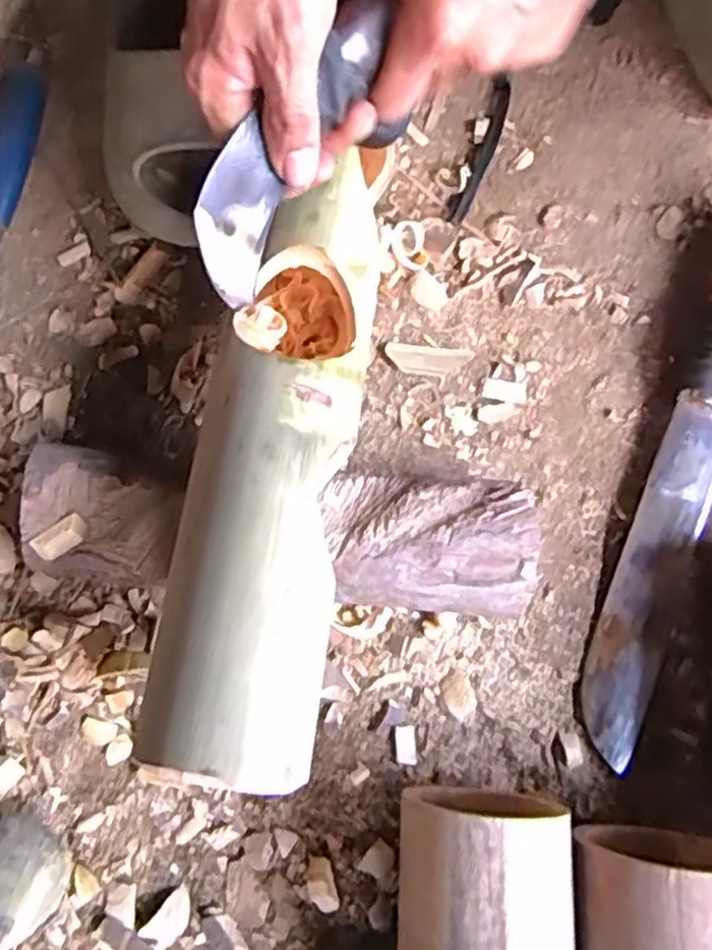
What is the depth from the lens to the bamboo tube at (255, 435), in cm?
34.9
